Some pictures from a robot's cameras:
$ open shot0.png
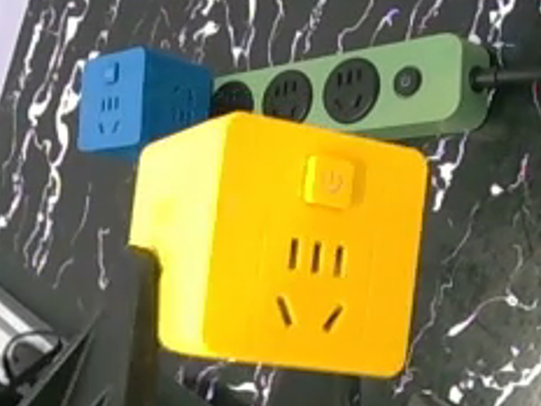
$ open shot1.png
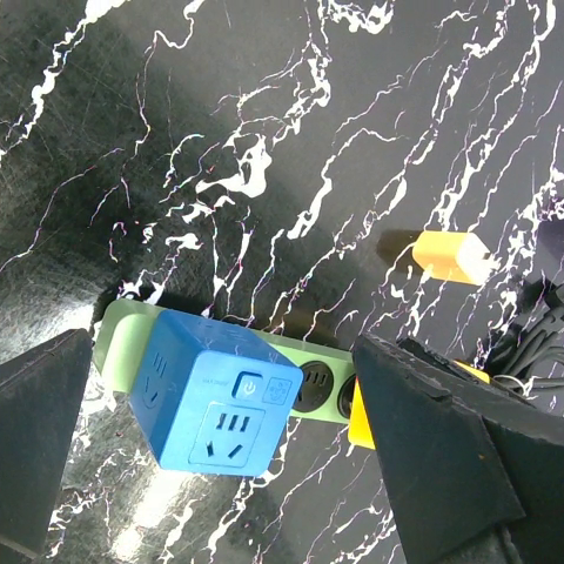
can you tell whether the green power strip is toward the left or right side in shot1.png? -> left
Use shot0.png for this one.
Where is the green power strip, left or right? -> right
